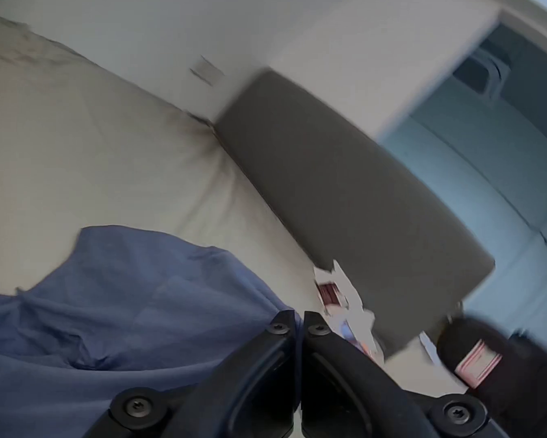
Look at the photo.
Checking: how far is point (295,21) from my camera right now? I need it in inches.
~40.7 in.

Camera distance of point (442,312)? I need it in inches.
~22.3 in.

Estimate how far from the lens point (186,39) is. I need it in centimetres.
~86.2 cm.

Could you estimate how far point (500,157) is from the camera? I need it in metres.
~2.462 m.

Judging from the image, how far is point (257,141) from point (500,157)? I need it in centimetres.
~409.8 cm.

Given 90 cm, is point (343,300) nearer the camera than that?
Yep.

